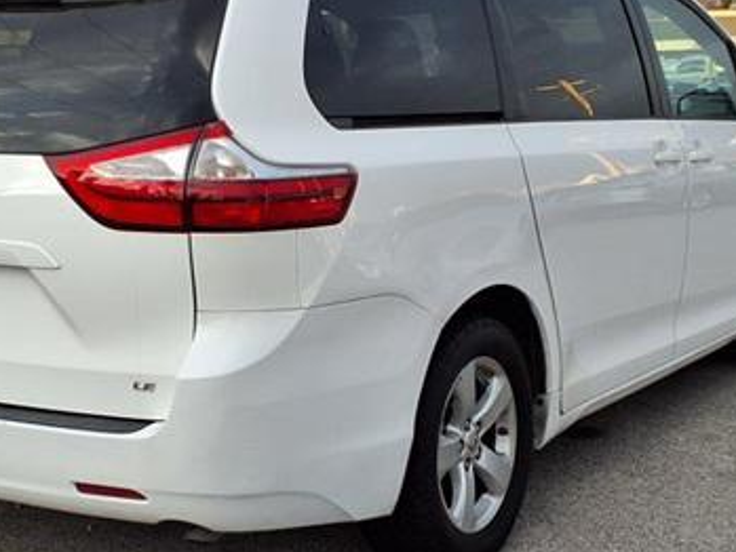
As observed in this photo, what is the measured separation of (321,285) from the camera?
2.97 metres

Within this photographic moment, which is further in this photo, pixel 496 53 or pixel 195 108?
pixel 496 53

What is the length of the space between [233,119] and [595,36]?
1997 mm

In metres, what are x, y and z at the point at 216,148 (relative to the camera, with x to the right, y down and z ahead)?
(-0.35, -0.29, 2.86)

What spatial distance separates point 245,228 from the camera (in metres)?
2.85

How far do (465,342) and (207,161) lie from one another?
995mm

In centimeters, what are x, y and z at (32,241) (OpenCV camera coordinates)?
(-79, -8, 295)

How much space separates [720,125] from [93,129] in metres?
3.11

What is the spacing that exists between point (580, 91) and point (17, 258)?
2.10m

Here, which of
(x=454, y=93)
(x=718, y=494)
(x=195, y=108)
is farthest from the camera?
(x=718, y=494)

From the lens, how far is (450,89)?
3.62 metres

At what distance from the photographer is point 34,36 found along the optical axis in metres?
3.10

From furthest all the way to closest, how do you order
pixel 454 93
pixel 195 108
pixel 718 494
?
pixel 718 494 → pixel 454 93 → pixel 195 108

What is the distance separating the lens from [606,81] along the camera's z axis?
175 inches

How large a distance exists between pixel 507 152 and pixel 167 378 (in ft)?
4.36

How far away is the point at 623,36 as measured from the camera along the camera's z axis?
466cm

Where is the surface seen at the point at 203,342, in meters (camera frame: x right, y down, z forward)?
(-0.38, 0.15, 2.88)

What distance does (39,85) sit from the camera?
302 centimetres

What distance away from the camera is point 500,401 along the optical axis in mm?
3750

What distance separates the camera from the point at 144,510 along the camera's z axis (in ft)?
9.68

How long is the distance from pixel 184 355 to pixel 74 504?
0.48 meters

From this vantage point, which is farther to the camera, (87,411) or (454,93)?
(454,93)
